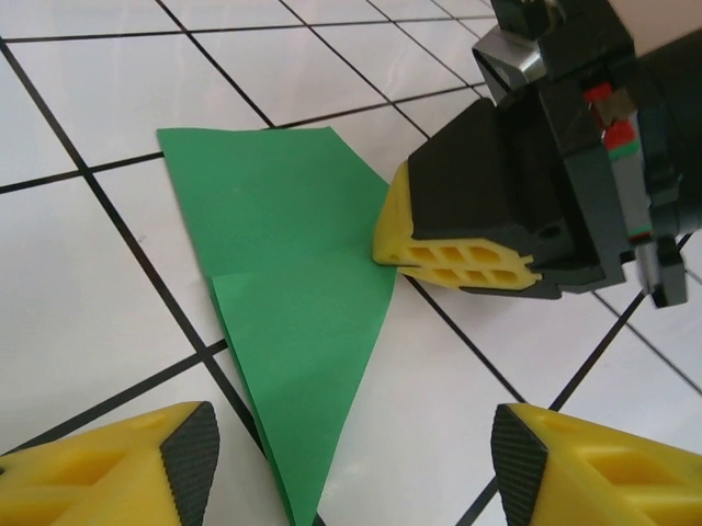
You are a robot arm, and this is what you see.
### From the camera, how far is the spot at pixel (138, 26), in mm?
Depth: 262 mm.

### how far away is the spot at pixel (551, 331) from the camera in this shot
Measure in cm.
Close to 21.8 cm.

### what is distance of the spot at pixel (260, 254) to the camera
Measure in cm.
That's 18.8 cm.

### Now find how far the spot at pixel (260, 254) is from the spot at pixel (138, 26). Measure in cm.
The distance is about 18.3 cm.

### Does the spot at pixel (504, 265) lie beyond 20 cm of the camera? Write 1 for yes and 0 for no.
0

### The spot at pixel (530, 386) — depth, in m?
Somewhere near 0.193 m.

